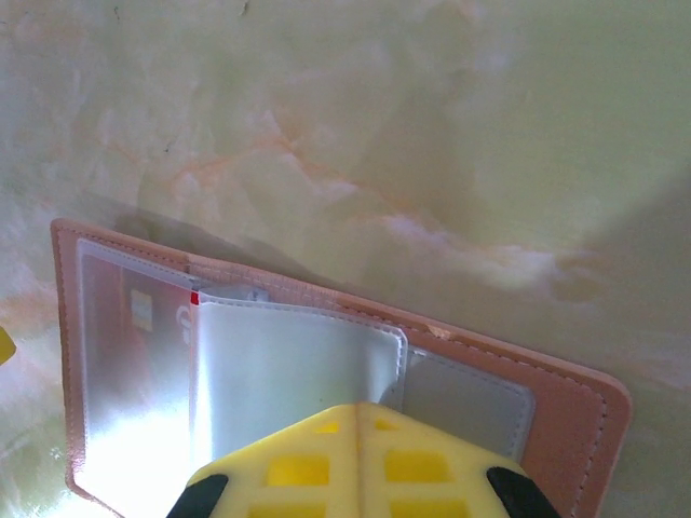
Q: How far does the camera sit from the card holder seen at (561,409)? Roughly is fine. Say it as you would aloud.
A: Three inches.
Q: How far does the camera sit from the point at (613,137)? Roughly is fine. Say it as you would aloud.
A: Three inches.
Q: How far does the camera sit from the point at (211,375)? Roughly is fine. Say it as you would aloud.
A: Four inches.
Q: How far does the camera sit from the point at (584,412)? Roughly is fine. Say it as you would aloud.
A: Three inches.
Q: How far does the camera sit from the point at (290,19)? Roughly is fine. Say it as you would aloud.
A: Four inches.
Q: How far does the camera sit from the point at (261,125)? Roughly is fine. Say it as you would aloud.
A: Four inches.
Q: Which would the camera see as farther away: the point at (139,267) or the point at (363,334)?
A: The point at (139,267).
